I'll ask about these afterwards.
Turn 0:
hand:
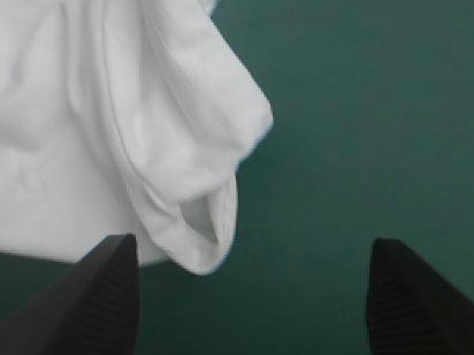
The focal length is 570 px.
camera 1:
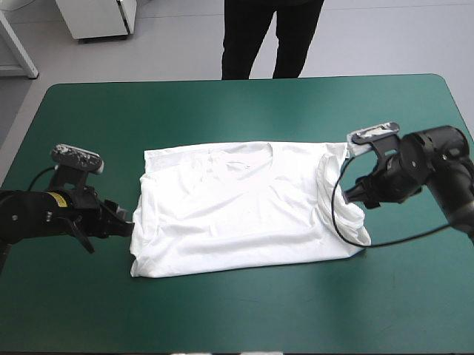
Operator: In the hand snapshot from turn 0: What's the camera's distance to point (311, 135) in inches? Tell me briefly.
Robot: The distance from the camera to point (311, 135) is 10.8 inches.
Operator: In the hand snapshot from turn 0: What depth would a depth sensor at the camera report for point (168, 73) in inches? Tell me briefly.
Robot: The range from the camera to point (168, 73) is 10.3 inches.
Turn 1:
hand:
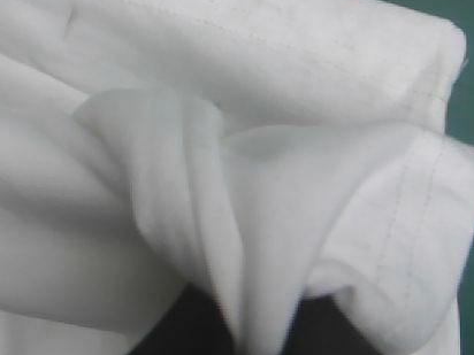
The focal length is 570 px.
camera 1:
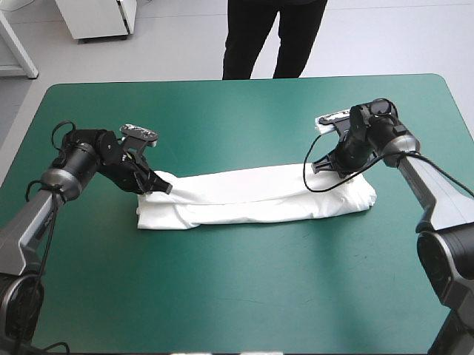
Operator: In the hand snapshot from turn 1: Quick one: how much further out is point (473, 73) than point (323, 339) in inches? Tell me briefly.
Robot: The extra depth of point (473, 73) over point (323, 339) is 3.9 inches.
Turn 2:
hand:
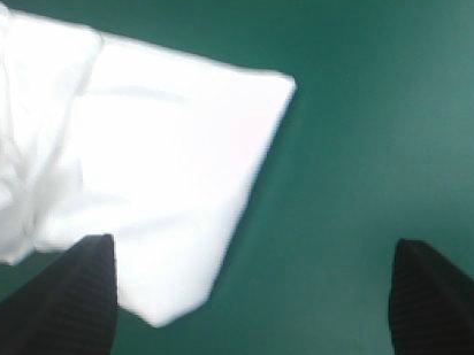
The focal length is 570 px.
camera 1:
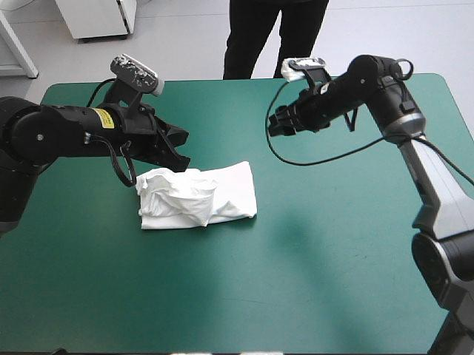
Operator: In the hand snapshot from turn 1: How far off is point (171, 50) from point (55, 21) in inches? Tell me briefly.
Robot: Between point (55, 21) and point (171, 50), the distance is 1.3 inches.
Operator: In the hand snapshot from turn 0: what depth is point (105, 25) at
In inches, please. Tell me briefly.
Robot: The z-distance from the camera to point (105, 25) is 10.0 inches.
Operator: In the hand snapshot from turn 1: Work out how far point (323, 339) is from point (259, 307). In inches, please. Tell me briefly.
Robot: Point (323, 339) and point (259, 307) sit about 0.6 inches from each other.
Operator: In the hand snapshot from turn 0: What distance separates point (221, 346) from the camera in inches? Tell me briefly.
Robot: Point (221, 346) is at a depth of 11.4 inches.
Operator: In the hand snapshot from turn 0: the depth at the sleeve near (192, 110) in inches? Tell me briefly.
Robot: From where the picture was taken, the sleeve near (192, 110) is about 10.4 inches away.
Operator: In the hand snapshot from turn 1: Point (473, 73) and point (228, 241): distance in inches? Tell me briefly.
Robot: The segment joining point (473, 73) and point (228, 241) has a length of 4.7 inches.
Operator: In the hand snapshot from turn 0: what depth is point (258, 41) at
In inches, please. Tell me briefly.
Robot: Point (258, 41) sits 10.4 inches from the camera.
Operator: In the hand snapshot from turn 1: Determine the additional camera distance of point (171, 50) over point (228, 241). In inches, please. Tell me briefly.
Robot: Relative to point (228, 241), point (171, 50) is further back by 2.1 inches.
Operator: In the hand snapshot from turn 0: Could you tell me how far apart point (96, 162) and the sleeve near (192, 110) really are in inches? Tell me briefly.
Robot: A string stretched from point (96, 162) to the sleeve near (192, 110) would measure 2.0 inches.
